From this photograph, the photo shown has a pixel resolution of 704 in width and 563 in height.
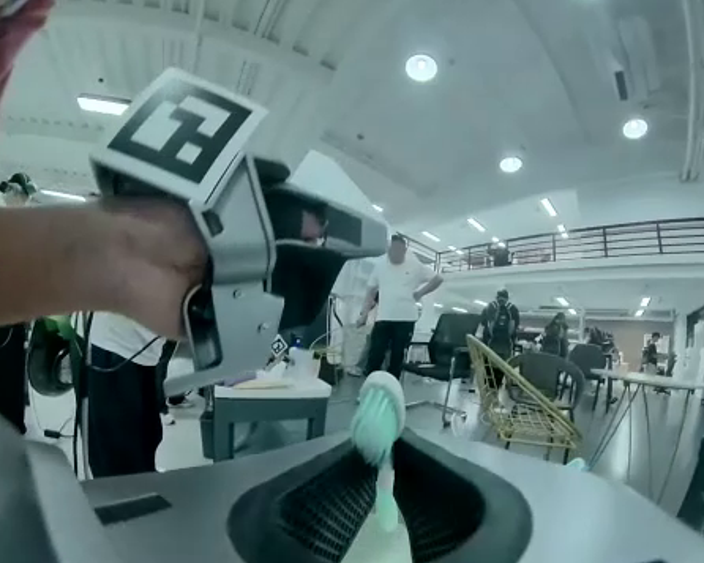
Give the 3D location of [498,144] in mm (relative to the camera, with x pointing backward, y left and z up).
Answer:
(-4538, -3198, 3269)

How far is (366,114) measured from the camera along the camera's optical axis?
15.895 feet

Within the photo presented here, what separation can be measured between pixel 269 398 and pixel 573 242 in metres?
6.369

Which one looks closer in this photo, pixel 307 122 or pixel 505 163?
pixel 307 122

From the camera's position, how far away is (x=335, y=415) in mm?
1754

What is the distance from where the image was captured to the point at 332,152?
20.690ft

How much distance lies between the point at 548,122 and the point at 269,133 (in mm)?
5114

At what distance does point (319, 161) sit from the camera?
3736 millimetres

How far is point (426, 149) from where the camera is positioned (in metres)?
5.478

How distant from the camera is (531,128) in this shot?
376.4 cm

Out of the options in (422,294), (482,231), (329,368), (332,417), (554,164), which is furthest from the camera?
(482,231)

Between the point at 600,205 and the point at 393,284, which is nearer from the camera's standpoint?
the point at 393,284

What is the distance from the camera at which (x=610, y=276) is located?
3.148m

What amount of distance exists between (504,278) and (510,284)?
23.4 cm

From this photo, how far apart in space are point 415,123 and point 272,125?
3.904 metres

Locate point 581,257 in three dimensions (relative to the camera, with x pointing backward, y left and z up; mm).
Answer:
(-3742, -4840, 668)

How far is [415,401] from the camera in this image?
7.052 ft

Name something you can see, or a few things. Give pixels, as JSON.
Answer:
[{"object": "toothbrush", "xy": [379, 423]}]
